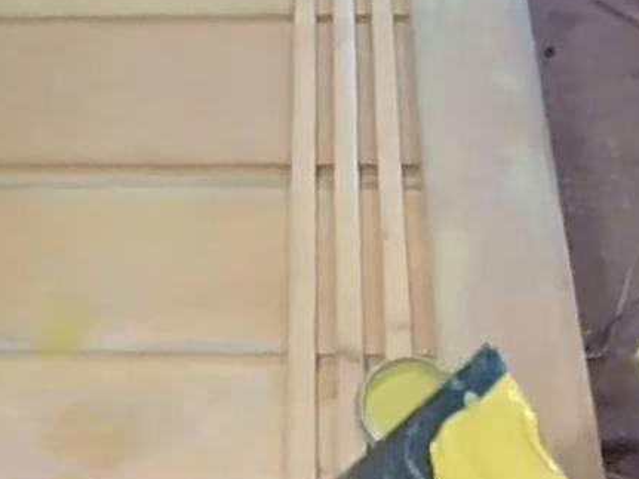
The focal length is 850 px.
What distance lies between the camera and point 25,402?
74.8 cm

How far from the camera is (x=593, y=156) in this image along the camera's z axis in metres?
2.128

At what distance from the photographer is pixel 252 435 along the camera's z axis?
73.7 cm

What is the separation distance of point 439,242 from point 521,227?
7.9 centimetres

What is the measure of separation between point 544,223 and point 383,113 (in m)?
0.210

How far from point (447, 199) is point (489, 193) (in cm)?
4.2

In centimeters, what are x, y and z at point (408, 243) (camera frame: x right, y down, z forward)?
(8.6, 0.7, 84.4)

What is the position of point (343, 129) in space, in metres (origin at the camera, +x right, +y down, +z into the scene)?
(0.023, -0.112, 0.917)

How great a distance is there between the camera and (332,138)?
911 mm

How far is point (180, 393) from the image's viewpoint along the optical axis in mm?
760

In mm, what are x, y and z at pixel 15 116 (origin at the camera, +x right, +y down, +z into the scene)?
(-323, -129, 907)

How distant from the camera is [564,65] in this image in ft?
7.411

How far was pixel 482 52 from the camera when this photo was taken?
968mm

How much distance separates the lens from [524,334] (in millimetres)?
786

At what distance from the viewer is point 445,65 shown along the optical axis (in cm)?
96.1
